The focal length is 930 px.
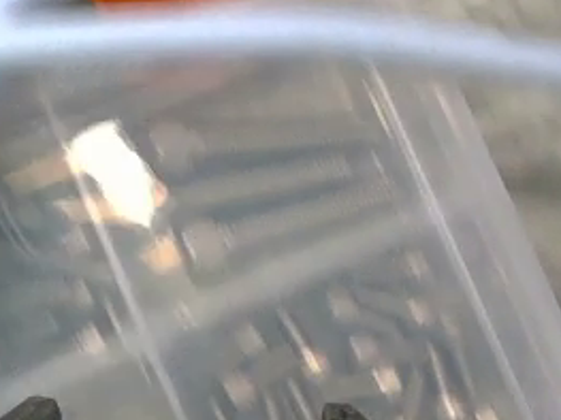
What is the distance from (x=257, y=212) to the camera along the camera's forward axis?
0.665 ft

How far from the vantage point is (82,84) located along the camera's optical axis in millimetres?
204

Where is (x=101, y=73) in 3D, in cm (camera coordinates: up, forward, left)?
(2.9, 20.4, 3.9)

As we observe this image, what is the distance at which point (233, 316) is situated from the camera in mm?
198

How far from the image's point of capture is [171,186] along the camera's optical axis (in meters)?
0.202

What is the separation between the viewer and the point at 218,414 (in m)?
0.195

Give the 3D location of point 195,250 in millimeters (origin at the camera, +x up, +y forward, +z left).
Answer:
(-9, 200, 19)

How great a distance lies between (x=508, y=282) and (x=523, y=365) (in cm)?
1.8

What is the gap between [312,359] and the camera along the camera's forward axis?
7.81 inches

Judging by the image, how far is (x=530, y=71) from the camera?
174 mm

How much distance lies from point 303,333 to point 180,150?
0.158ft

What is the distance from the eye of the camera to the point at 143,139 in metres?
0.203

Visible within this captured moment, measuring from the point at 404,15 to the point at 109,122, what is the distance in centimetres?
7.0

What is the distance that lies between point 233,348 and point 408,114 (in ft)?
0.212

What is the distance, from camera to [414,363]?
200 millimetres

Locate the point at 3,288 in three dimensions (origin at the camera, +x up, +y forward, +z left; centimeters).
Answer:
(-1.7, 19.5, 6.0)

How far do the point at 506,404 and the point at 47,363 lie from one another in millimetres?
99

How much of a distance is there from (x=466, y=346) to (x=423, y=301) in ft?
0.044
